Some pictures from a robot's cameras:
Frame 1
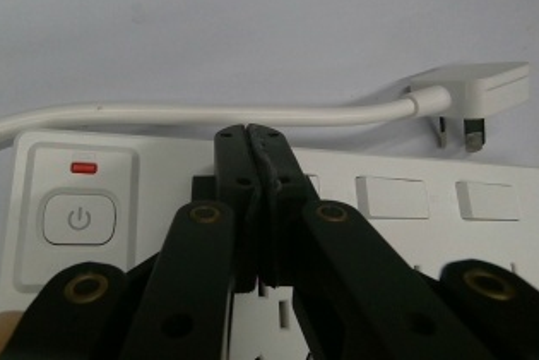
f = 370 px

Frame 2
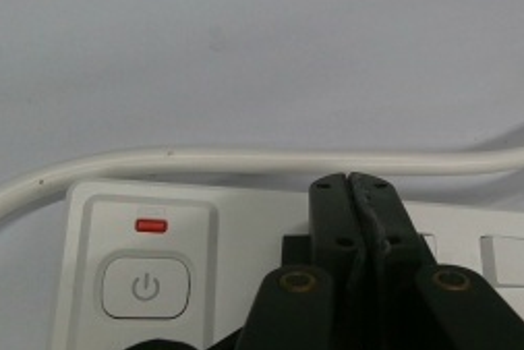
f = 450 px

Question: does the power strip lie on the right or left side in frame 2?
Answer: left

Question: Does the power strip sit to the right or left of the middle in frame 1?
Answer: left

